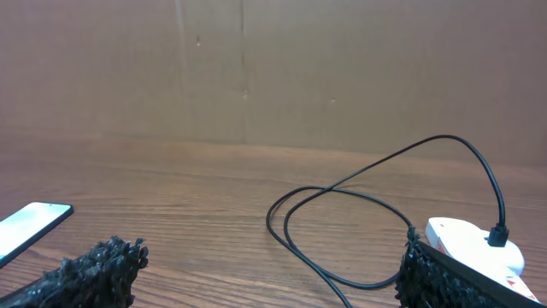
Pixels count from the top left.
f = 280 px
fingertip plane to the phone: 9.5 inches
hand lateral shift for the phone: left 13.1 inches
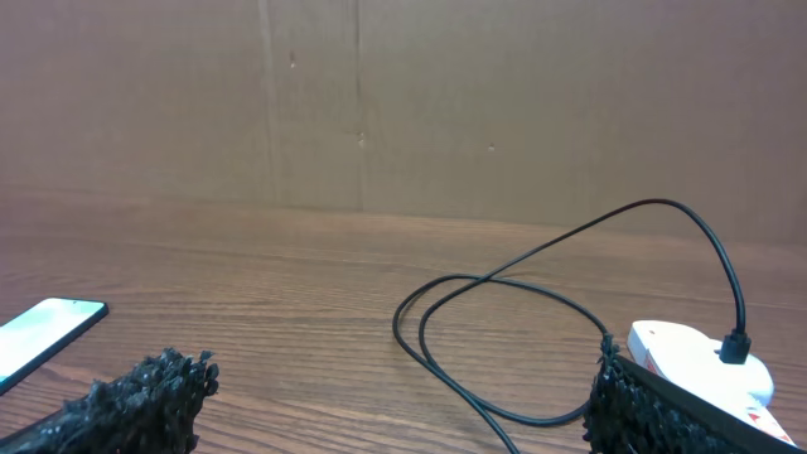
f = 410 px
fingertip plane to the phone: 9.5 inches
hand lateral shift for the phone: left 13.1 inches
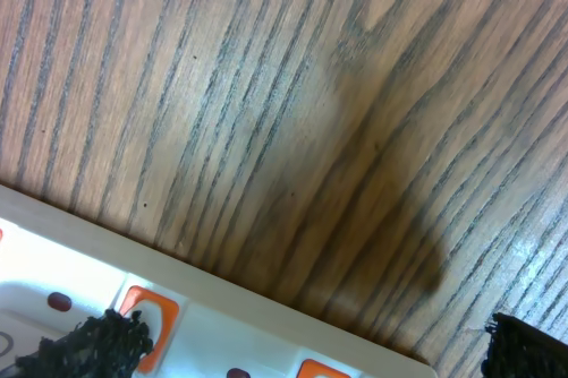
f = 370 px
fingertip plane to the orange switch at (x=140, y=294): 0.5 inches
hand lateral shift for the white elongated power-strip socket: left 0.8 inches
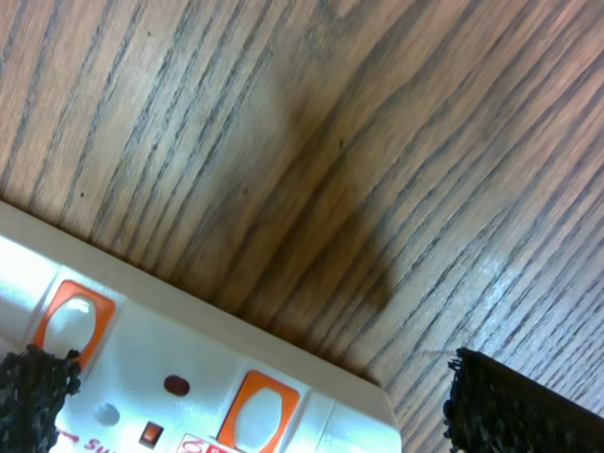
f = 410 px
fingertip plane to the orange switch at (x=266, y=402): 0.2 inches
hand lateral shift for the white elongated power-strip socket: left 0.6 inches
